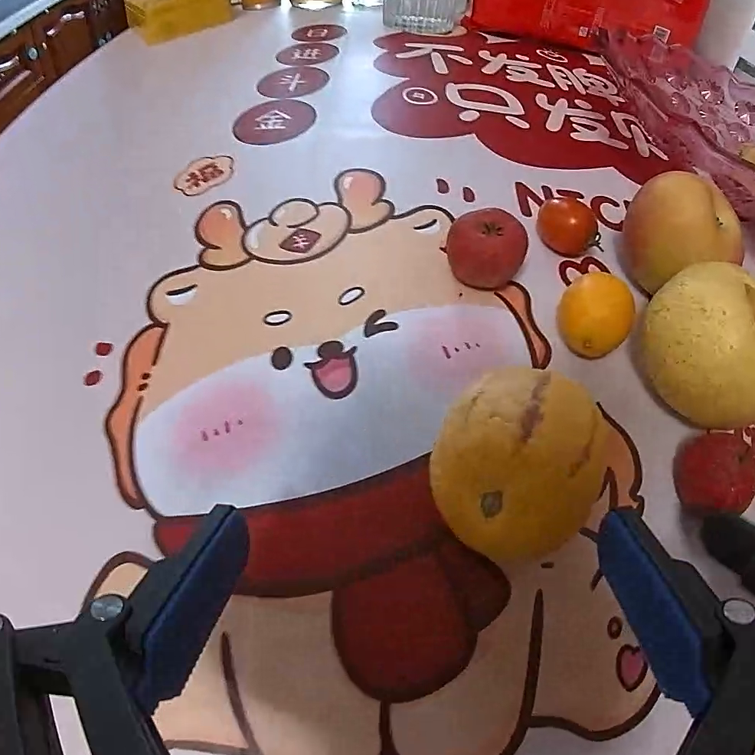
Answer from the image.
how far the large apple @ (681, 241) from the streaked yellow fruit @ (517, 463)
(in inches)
5.4 inches
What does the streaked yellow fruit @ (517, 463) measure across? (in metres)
0.046 metres
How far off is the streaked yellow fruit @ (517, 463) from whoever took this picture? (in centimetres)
11.1 centimetres
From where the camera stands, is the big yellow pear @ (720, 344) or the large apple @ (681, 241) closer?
the big yellow pear
